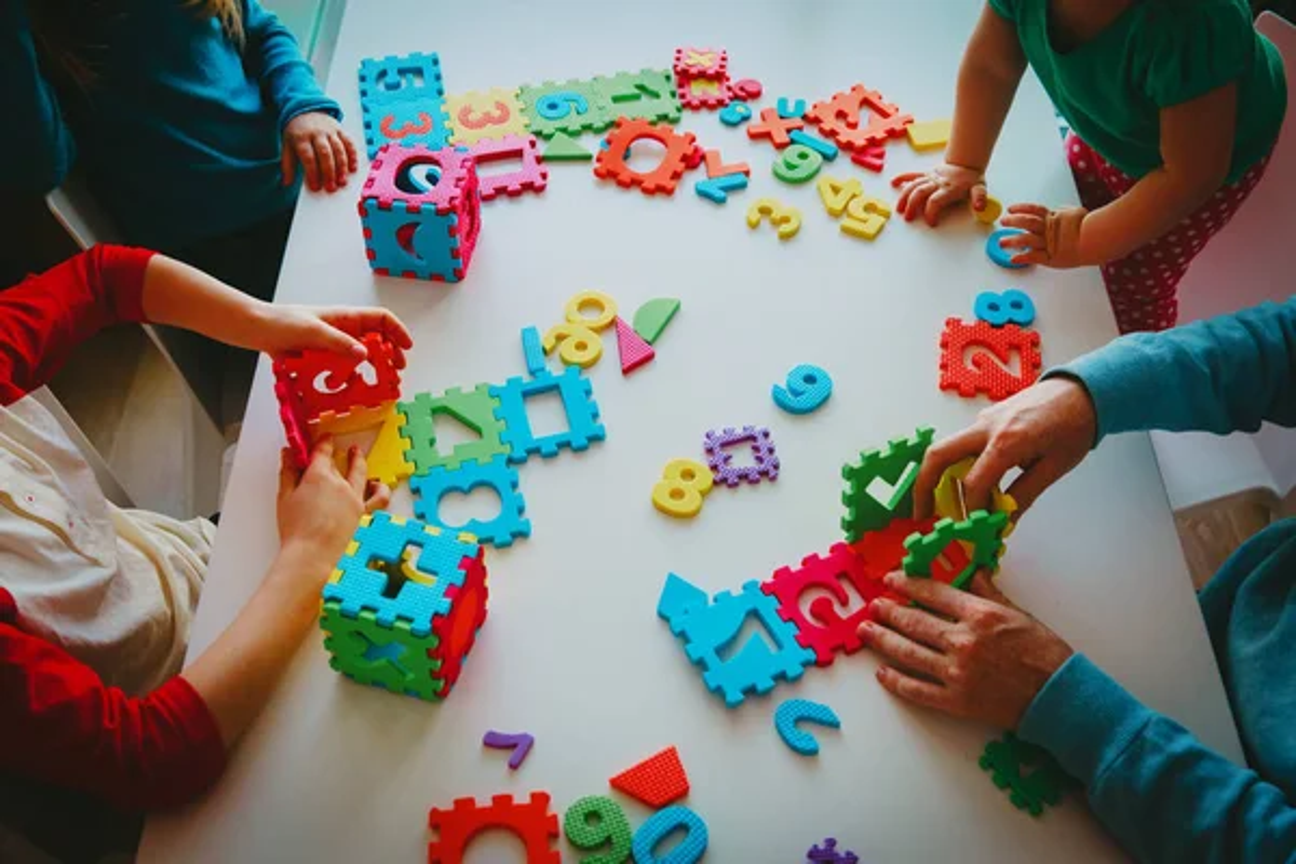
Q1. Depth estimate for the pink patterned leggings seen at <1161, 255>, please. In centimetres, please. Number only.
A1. 143.6

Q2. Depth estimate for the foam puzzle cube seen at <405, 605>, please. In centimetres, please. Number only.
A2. 99.4

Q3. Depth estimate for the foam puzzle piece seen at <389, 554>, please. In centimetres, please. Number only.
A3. 102.0

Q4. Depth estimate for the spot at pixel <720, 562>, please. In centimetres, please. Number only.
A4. 111.4

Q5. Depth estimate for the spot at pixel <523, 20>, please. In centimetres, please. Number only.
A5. 156.6

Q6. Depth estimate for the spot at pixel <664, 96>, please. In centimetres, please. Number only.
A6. 145.3

